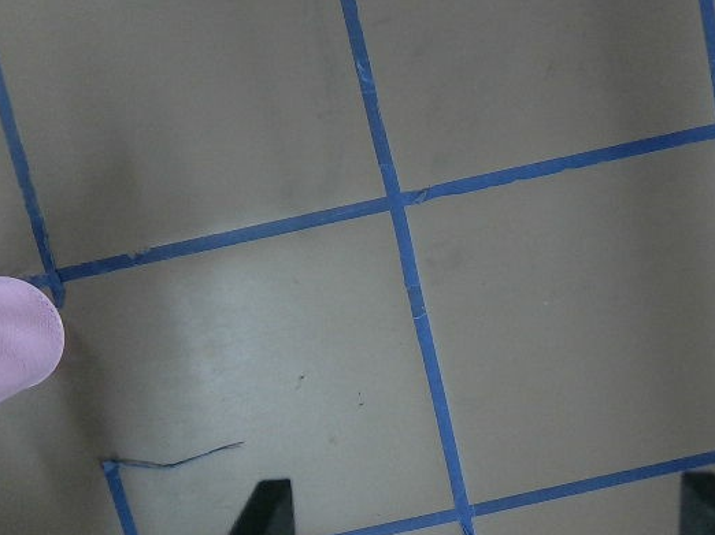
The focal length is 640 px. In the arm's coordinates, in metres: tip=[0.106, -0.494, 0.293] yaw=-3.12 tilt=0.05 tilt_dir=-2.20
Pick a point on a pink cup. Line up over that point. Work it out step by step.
Pink cup: pixel (29, 330)
Where the gripper would land: (442, 311)
Gap right in the image ≈ -0.272 m
Gap up in the image ≈ 0.000 m
Image right, in the arm's axes = (cos(yaw), sin(yaw)) = (cos(-3.12), sin(-3.12)) = (-1.000, -0.022)
Image up, in the arm's axes = (-sin(yaw), cos(yaw)) = (0.022, -1.000)
Move = gap right × image right + gap up × image up = -0.272 × (-1.000, -0.022) + 0.000 × (0.022, -1.000) = (0.272, 0.006) m
Target = tip + move = (0.106, -0.494) + (0.272, 0.006) = (0.378, -0.488) m
Length of the move = √(0.272² + 0.006²) = 0.272 m
Lined up before moving (within 0.02 m)? 0.272 ≥ 0.02, so no
